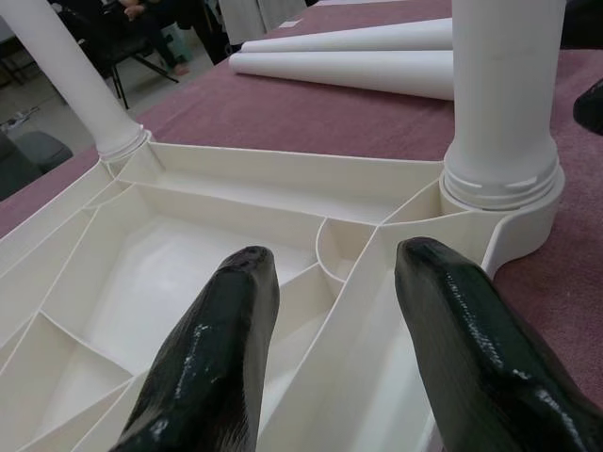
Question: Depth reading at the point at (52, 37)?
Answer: About 35.4 centimetres

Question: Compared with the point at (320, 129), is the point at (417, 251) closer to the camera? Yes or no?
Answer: Yes

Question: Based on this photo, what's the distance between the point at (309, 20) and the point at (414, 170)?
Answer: About 54.8 centimetres

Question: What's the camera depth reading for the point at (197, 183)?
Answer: About 34.8 centimetres

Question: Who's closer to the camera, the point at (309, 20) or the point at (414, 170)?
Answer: The point at (414, 170)

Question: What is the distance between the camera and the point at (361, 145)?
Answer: About 31.6 centimetres

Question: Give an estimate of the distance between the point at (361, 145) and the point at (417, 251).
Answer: About 24.2 centimetres

